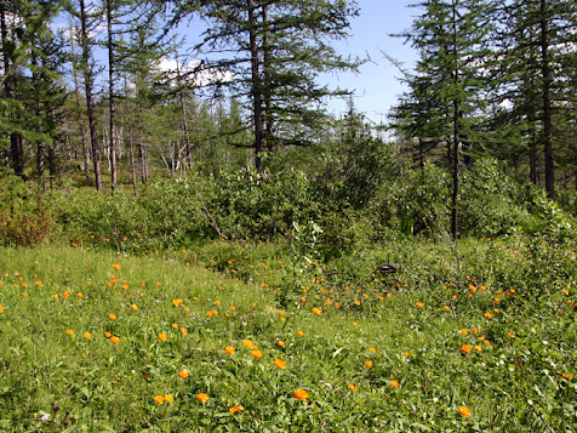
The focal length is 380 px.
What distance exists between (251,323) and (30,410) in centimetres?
192

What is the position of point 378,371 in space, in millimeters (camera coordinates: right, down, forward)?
(761, 1305, 3089)

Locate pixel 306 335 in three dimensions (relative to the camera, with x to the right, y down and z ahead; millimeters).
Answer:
(166, 1102, 3441)

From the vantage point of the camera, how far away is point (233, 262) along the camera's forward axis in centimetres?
669

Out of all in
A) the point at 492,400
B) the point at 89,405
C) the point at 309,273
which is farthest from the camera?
the point at 309,273

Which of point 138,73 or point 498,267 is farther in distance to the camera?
point 138,73

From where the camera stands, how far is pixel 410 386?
9.37ft

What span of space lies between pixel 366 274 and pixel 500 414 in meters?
3.61

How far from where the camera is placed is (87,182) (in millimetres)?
37394

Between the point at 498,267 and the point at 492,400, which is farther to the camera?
the point at 498,267

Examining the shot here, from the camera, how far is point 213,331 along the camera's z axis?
3354 mm

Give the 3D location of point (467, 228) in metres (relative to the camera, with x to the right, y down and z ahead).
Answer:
(4.95, 0.34, 10.22)

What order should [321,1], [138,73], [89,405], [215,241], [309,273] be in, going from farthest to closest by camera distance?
[138,73] → [321,1] → [215,241] → [309,273] → [89,405]

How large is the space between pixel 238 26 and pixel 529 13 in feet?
37.9

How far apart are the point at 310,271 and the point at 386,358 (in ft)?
6.87

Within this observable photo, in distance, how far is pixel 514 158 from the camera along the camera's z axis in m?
19.6

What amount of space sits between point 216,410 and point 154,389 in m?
0.43

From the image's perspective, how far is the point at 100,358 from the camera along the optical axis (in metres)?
2.70

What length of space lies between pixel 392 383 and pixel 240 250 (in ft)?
16.7

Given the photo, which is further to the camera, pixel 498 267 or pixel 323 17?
pixel 323 17

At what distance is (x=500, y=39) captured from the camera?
15794mm

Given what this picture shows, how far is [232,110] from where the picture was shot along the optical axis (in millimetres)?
38960

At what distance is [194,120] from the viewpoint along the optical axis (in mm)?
41722
